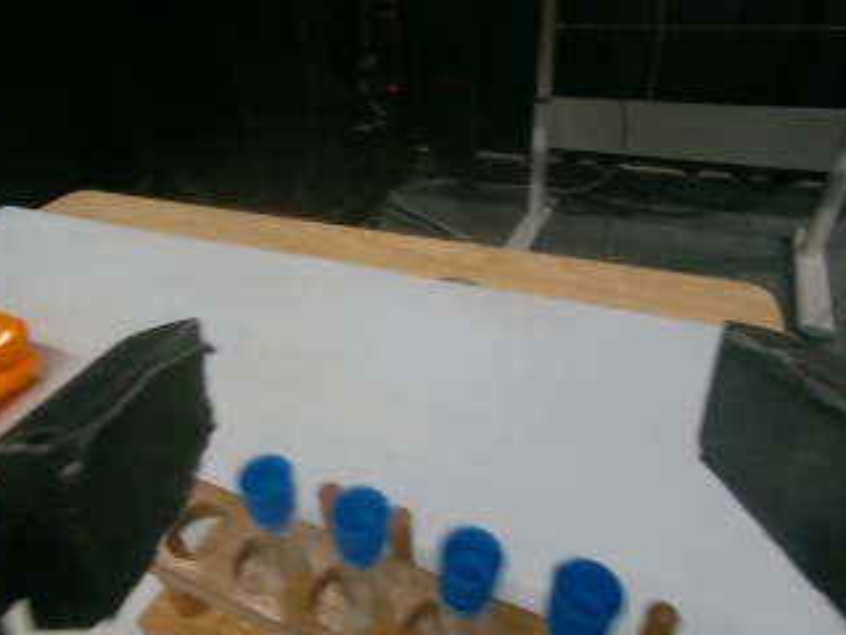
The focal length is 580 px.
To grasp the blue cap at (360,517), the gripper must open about 1.4 centimeters.
